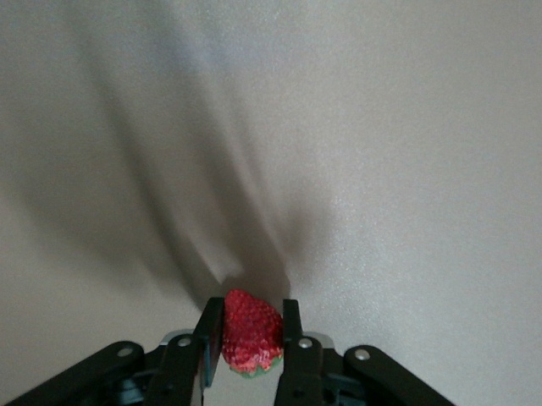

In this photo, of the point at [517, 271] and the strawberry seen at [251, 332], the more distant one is the point at [517, 271].
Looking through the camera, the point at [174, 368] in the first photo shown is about 3.8 inches away.
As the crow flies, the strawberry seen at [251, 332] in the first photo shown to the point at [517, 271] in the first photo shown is 5.2 inches.
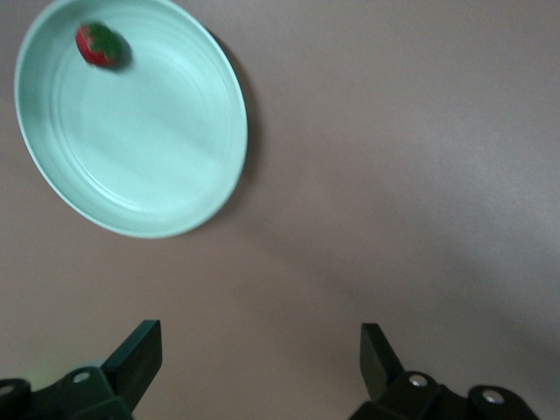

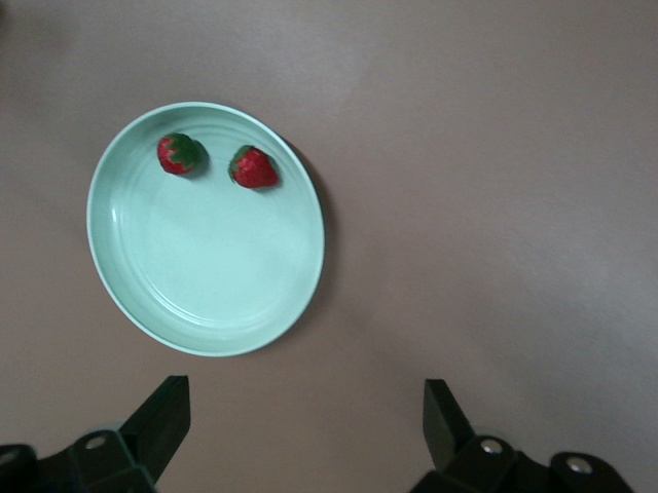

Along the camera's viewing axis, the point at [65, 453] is 4.0 inches out.
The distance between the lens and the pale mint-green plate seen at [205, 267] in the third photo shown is 13.2 inches.
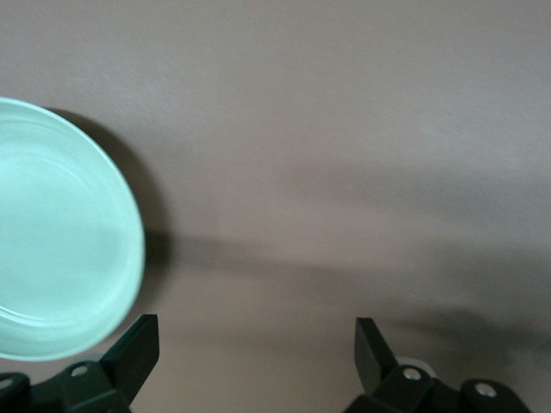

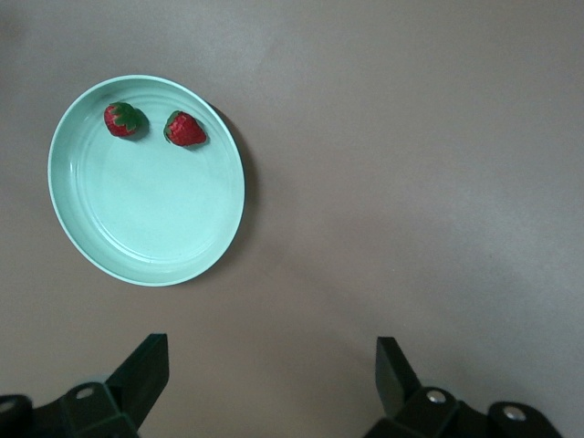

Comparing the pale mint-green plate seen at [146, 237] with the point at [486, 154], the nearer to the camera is the point at [486, 154].
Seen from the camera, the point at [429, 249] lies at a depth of 13.2 inches.
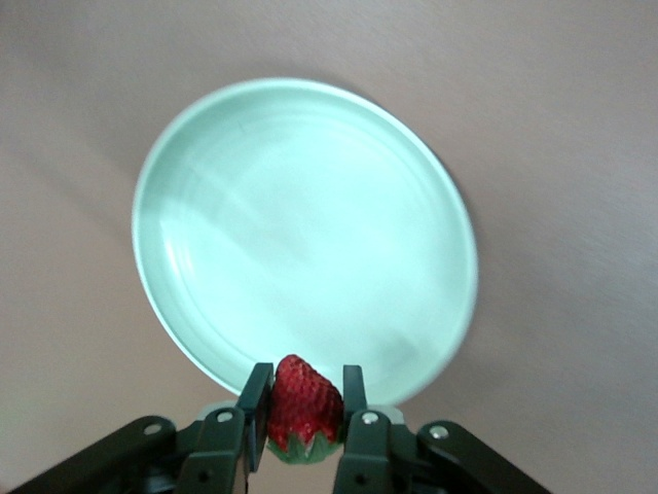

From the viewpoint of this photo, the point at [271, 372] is 6.1 inches away.
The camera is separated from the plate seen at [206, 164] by 9.1 inches.
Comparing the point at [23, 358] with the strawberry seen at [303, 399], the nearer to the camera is the strawberry seen at [303, 399].
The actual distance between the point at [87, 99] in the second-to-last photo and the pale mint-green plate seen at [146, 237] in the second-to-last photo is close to 5.6 inches.
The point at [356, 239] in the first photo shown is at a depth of 6.0 inches.
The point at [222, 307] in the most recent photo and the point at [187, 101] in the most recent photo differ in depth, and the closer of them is the point at [187, 101] in the most recent photo.
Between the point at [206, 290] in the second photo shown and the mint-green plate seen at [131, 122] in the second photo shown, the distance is 7.1 inches.
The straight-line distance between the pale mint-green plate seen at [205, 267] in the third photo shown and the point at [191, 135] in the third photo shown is 4.2 inches.
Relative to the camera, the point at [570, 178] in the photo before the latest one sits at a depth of 12.1 inches.
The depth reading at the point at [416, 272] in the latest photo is 8.9 inches.
